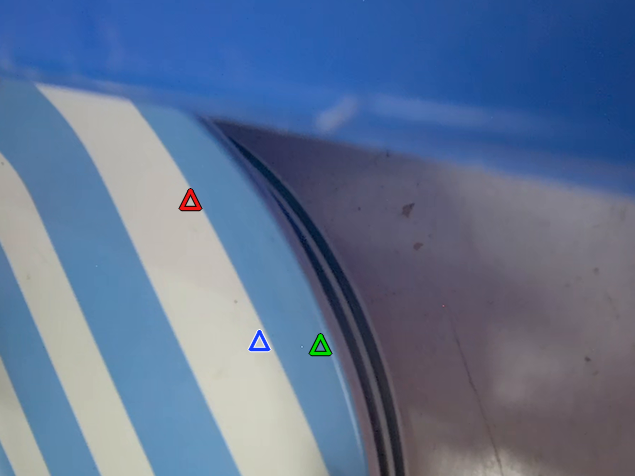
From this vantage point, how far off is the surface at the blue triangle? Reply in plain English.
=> I'd estimate 10.4 cm.
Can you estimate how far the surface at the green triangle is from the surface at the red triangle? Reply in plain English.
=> Straight line: 4.4 cm.
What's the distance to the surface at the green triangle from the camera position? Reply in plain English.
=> It's 9.4 cm away.
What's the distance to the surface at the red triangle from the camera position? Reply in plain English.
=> 11.1 cm from the camera.
